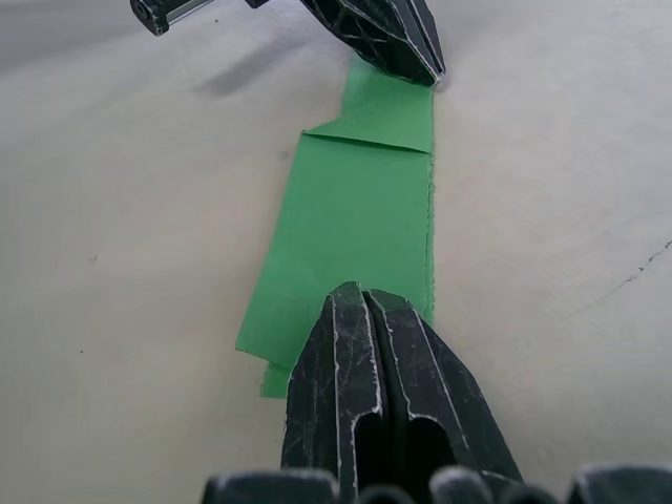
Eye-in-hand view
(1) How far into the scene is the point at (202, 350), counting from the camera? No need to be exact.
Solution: 10 cm
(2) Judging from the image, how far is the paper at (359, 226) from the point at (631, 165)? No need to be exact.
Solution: 8 cm
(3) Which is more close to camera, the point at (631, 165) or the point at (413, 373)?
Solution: The point at (413, 373)
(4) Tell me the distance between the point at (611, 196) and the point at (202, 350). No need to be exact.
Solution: 12 cm
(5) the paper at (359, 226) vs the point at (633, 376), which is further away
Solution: The paper at (359, 226)
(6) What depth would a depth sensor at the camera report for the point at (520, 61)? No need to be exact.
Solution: 14 cm
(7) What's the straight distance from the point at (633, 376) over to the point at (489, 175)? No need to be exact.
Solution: 6 cm
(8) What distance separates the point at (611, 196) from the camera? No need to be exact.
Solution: 11 cm
